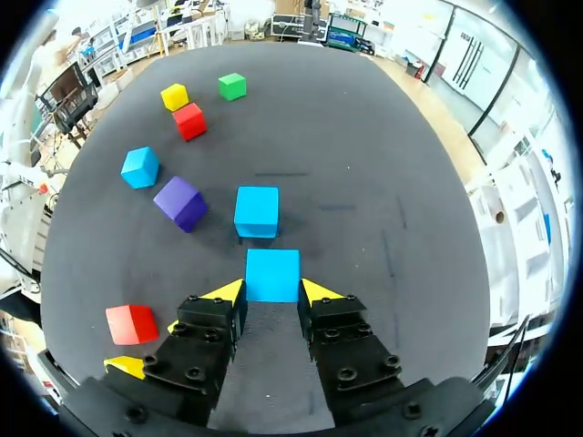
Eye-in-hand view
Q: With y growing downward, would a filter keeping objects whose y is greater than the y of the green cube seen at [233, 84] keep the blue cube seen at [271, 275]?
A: yes
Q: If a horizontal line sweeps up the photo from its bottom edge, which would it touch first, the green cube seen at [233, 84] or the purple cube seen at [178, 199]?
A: the purple cube
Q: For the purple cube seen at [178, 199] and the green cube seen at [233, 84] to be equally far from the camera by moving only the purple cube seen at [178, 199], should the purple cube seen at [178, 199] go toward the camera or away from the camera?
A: away from the camera
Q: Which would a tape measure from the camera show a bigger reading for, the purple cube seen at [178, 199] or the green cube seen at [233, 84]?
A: the green cube
